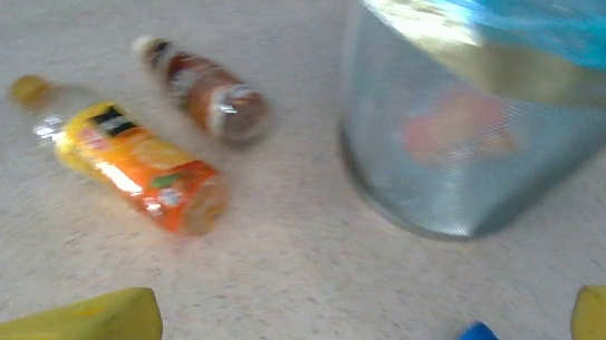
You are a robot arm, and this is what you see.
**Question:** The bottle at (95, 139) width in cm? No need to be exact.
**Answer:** 5 centimeters

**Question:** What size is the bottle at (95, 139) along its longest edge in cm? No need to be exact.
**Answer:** 21 centimeters

